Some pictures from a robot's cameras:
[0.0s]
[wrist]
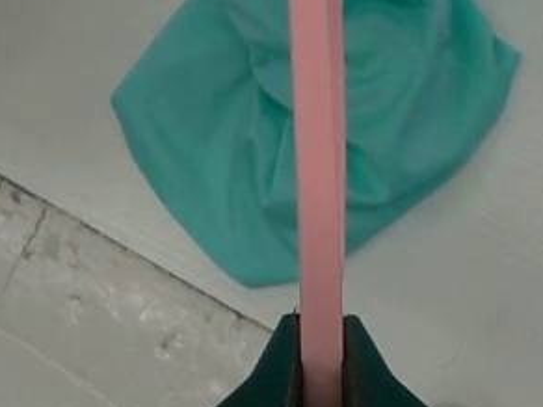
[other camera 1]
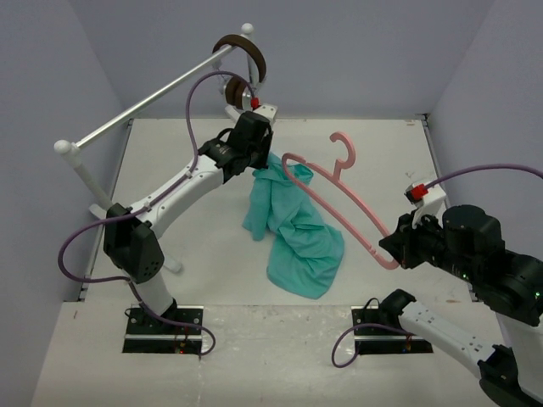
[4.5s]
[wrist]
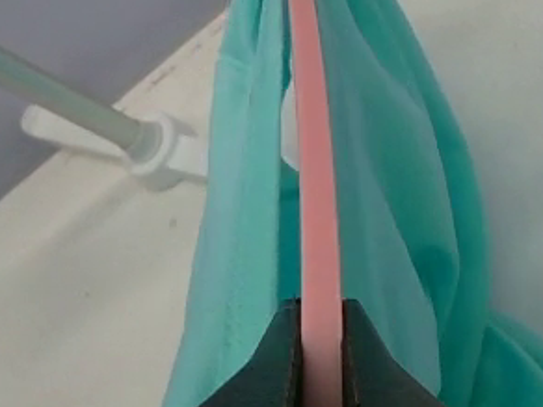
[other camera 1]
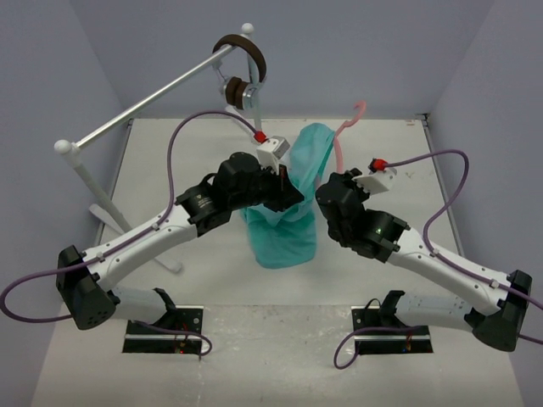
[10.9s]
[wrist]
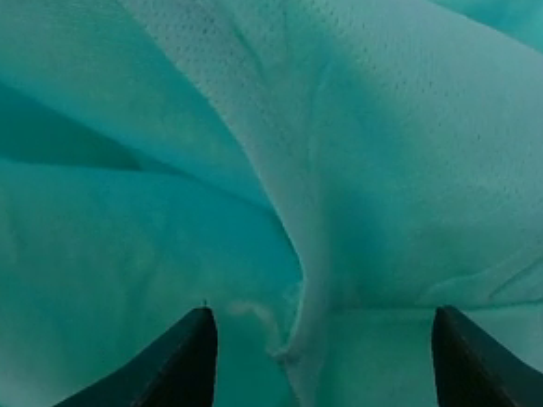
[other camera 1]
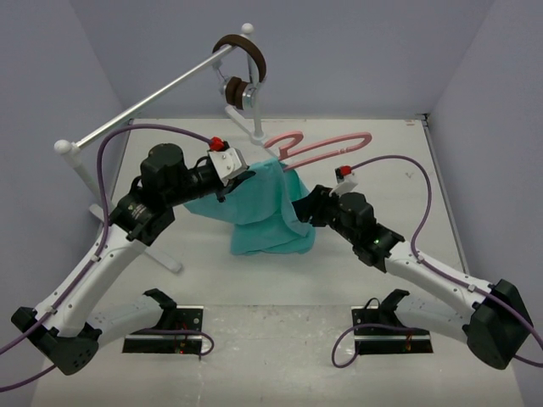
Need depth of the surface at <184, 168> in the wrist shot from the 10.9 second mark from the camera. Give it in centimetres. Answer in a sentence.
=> Relative to the camera, the surface at <184, 168> in the wrist shot from the 10.9 second mark sits at a depth of 15.7 centimeters.
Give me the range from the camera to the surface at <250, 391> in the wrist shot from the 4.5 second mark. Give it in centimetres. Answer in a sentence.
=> From the lens, the surface at <250, 391> in the wrist shot from the 4.5 second mark is about 10.5 centimeters away.
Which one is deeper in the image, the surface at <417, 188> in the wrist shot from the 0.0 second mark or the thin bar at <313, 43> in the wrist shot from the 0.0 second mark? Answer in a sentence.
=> Of the thin bar at <313, 43> in the wrist shot from the 0.0 second mark and the surface at <417, 188> in the wrist shot from the 0.0 second mark, the more distant from the viewpoint is the surface at <417, 188> in the wrist shot from the 0.0 second mark.
